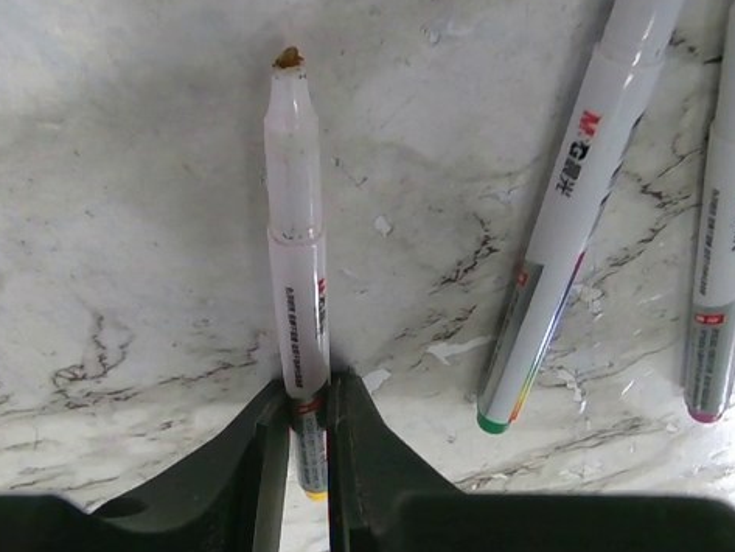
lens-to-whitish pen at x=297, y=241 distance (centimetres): 10.7
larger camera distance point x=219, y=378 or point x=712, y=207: point x=219, y=378
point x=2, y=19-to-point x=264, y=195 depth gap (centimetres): 2.7
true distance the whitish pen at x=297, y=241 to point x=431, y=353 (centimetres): 5.3
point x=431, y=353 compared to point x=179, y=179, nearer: point x=179, y=179
